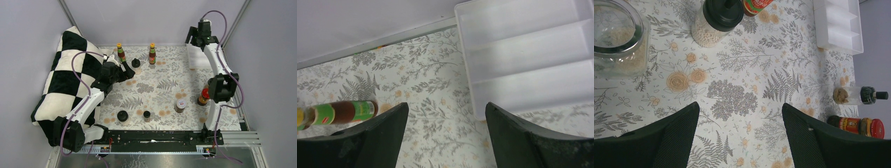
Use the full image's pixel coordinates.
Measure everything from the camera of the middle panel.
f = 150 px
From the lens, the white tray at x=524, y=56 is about 348 mm away.
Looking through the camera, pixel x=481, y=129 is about 356 mm away.
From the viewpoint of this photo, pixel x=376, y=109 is 413 mm away.
